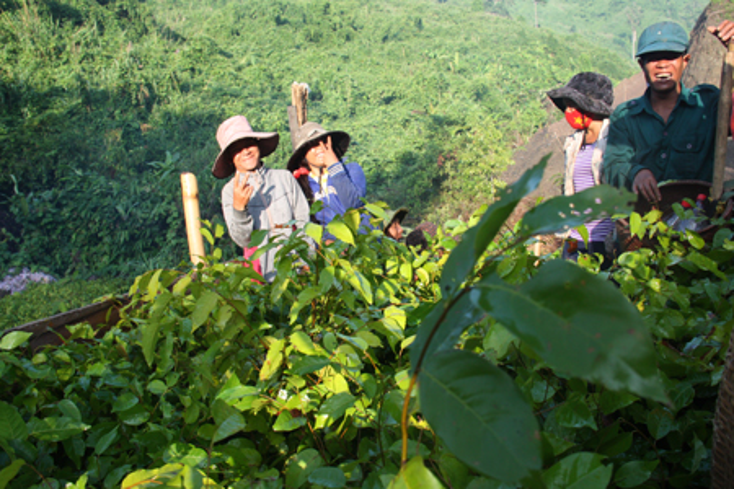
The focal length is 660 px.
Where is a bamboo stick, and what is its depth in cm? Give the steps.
Position in the image: (193, 217)
Endpoints: (188, 173), (198, 263)
Span in the image = sqrt((198 - 188)**2 + (263 - 173)**2) = 91 px
True span ~ 47.4 cm
Depth = focal length * true span / span in the image = 660 * 47.4 / 91 = 343.8 cm
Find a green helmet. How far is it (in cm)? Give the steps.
Position in the image: (663, 39)
Endpoints: (638, 43), (687, 36)
Span in the image = sqrt((687 - 638)**2 + (43 - 36)**2) = 49 px
True span ~ 23.6 cm
Depth = focal length * true span / span in the image = 660 * 23.6 / 49 = 317.9 cm
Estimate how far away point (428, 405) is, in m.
1.102
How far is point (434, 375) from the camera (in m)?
1.116
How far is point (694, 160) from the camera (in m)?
3.133
